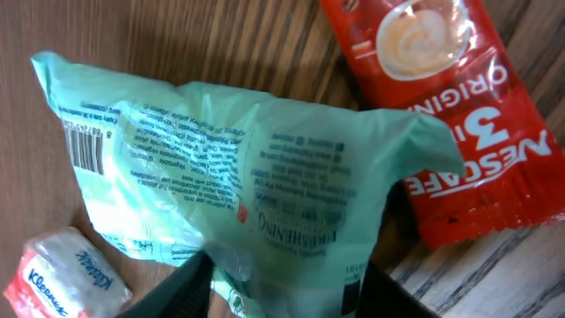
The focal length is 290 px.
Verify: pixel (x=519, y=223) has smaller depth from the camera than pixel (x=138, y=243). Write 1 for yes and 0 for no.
1

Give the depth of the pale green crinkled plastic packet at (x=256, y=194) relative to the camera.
7.1 cm or so.

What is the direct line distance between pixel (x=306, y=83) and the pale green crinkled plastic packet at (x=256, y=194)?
Roughly 3.7 cm.

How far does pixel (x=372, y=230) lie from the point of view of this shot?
Somewhere near 6.6 cm.

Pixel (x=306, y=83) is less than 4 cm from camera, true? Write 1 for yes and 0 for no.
0

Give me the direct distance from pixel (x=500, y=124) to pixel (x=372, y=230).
Estimated: 3.6 cm.

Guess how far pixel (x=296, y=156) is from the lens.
Somewhere near 6.5 cm.

